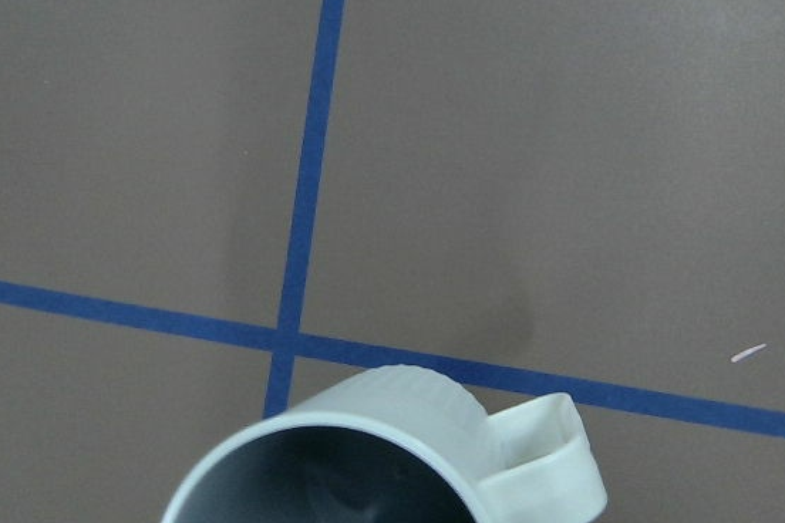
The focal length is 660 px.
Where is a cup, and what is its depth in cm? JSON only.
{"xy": [501, 476], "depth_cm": 15.9}
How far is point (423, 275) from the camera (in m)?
0.276
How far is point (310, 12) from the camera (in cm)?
28.6
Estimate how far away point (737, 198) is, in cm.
26.6
